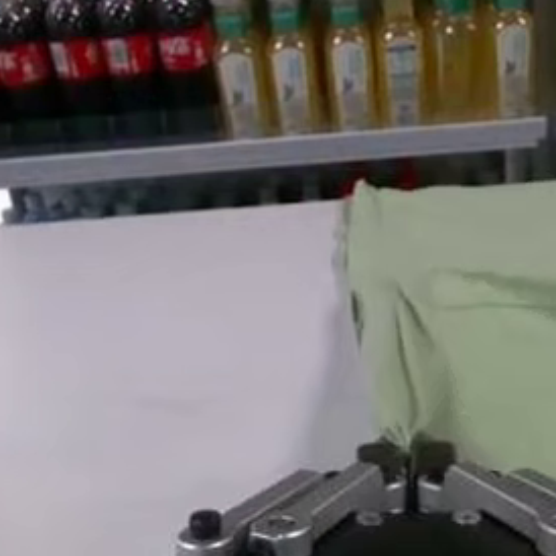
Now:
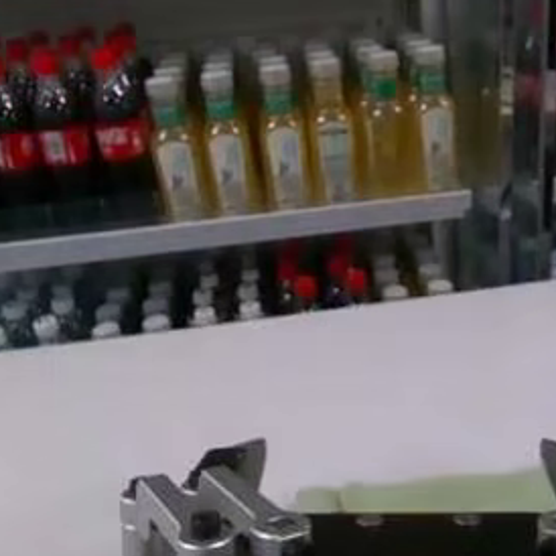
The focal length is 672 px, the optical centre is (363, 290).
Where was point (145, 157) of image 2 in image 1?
[206, 69]
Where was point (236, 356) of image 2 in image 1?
[269, 238]
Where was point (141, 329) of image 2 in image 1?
hidden
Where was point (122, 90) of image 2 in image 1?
out of view
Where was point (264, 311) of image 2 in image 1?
hidden
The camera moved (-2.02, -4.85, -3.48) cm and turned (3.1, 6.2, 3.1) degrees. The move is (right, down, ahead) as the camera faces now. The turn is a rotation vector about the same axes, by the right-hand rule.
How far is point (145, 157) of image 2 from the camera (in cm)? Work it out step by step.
Same point in image 1: (206, 69)
Lens distortion: small
With the camera's turn undone = (206, 69) rotated by (-3.1, -6.2, -3.1) degrees = (119, 113)
Parallax in y = 113 − 157 = -44 px
Pixels from centre = 113 − 290 = -177 px
Depth = (focal length × move down − pixels from centre × move ahead) / parallax = (672 × (-4.85) − (-177) × (-3.48)) / (-44) = (-3259.2 − 615.96) / (-44) = -3875.16 / (-44) = 88.1 cm
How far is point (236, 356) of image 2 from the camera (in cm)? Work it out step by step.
Same point in image 1: (269, 238)
Lens distortion: small
With the camera's turn undone = (269, 238) rotated by (-3.1, -6.2, -3.1) degrees = (192, 281)
Parallax in y = 281 − 356 = -75 px
Pixels from centre = 281 − 290 = -9 px
Depth = (focal length × move down − pixels from centre × move ahead) / parallax = (672 × (-4.85) − (-9) × (-3.48)) / (-75) = (-3259.2 − 31.32) / (-75) = -3290.52 / (-75) = 43.9 cm
